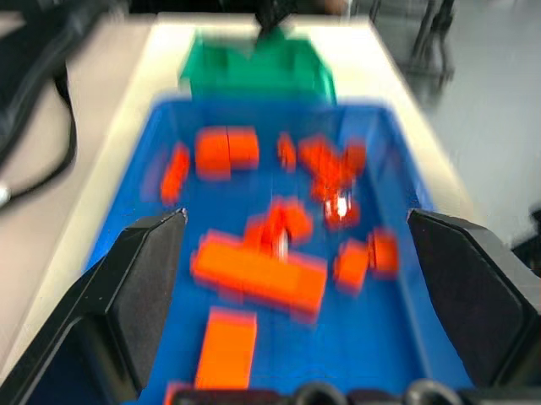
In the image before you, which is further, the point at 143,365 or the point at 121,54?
the point at 121,54

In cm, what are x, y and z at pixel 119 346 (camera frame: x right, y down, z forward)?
(-2.8, 2.7, 6.2)

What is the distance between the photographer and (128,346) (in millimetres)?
63

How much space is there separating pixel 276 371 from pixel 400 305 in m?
0.10

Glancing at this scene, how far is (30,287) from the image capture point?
244 millimetres

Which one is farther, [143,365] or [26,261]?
[26,261]

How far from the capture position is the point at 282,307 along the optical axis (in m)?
0.24

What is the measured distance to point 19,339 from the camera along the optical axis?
0.22 m

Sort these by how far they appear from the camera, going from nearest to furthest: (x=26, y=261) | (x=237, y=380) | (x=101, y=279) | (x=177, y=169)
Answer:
(x=101, y=279)
(x=237, y=380)
(x=26, y=261)
(x=177, y=169)

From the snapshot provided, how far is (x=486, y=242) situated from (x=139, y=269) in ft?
0.24

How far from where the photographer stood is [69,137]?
357mm

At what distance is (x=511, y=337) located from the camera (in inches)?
2.41

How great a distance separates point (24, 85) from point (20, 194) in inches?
6.06

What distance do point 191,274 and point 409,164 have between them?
0.621 feet

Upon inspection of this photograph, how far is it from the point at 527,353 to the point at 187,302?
0.21 m

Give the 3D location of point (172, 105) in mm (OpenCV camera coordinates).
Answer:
(-93, -94, 321)

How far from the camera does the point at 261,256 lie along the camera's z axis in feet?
0.76

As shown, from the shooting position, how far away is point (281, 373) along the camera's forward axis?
8.24 inches

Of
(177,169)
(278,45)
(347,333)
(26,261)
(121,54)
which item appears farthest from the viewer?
(121,54)

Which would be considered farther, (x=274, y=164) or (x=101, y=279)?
(x=274, y=164)

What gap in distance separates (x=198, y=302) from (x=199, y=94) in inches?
8.00

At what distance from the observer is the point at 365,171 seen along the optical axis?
0.33 metres

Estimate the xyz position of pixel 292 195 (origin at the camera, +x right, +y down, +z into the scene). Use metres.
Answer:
(0.021, -0.007, 0.311)
